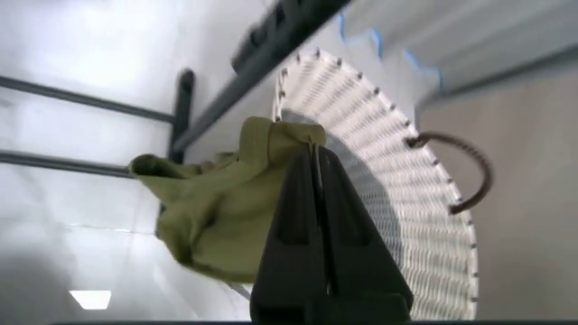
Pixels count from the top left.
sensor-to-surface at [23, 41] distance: 582 mm
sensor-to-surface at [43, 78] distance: 589 mm
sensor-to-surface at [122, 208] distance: 629 mm
